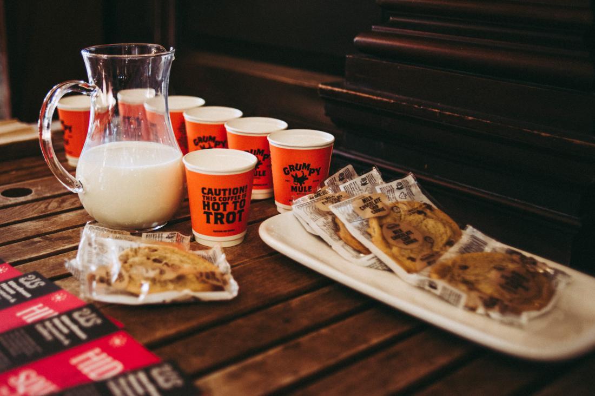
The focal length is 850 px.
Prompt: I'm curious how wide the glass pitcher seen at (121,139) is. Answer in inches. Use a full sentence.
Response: Edge to edge, the glass pitcher seen at (121,139) spans 5.4 inches.

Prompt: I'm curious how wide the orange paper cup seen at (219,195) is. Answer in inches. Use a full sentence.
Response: Edge to edge, the orange paper cup seen at (219,195) spans 2.5 inches.

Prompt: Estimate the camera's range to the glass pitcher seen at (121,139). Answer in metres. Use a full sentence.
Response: The range from the camera to the glass pitcher seen at (121,139) is 0.898 metres.

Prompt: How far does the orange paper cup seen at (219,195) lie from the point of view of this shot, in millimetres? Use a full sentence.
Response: The orange paper cup seen at (219,195) lies at roughly 858 millimetres from the camera.

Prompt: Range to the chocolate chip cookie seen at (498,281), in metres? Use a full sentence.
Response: From the lens, the chocolate chip cookie seen at (498,281) is about 0.745 metres away.

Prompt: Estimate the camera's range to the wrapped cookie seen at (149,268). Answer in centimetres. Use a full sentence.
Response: The estimated depth of the wrapped cookie seen at (149,268) from the camera is 76.3 centimetres.

